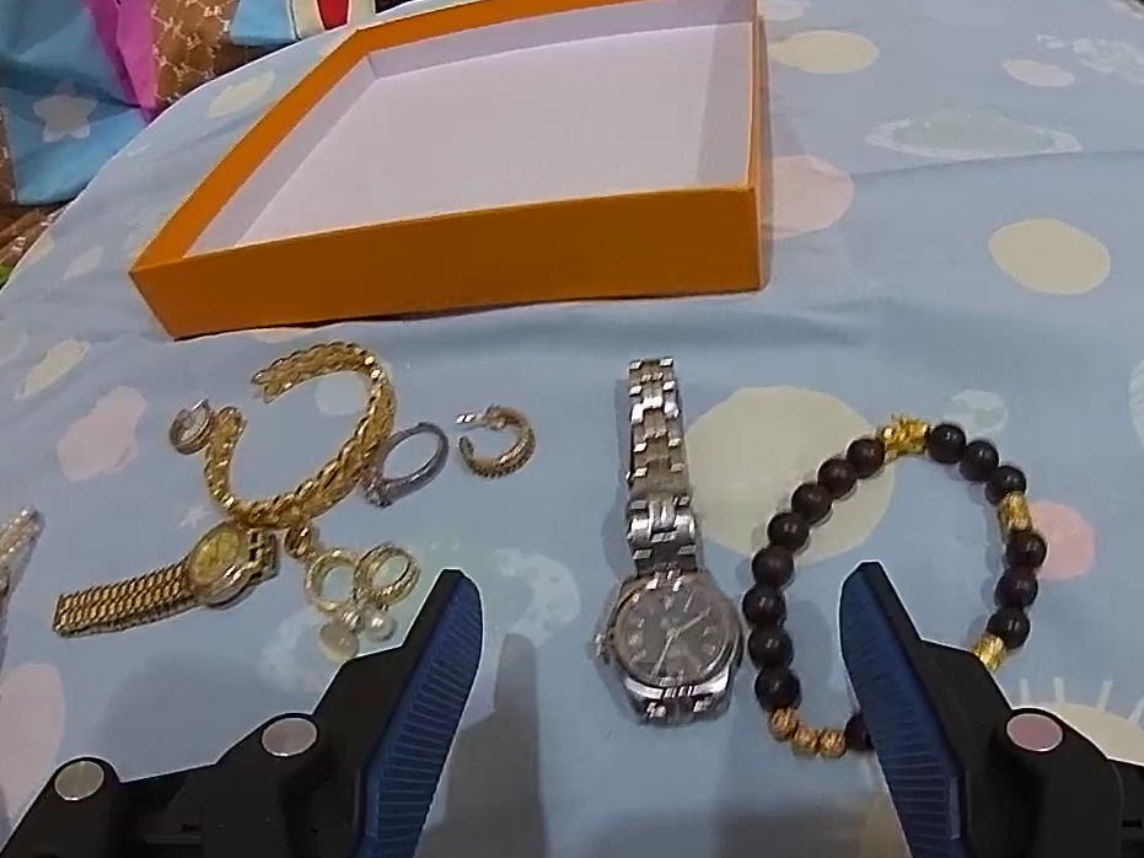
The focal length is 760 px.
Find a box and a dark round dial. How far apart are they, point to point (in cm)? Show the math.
Box: pixel (573, 139), depth: about 26.9 cm
Dark round dial: pixel (675, 627), depth: about 13.4 cm
Offset in the image plane: about 14.2 cm
Depth offset = 26.9 - 13.4 = 13.5 cm
Total distance = sqrt(offset in the image plane^2 + depth offset^2) = sqrt(14.2^2 + 13.5^2) = 19.6 cm
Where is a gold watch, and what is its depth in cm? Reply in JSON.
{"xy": [231, 556], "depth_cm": 16.3}
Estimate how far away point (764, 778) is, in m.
0.117
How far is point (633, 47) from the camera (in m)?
0.322
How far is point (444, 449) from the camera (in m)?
0.178
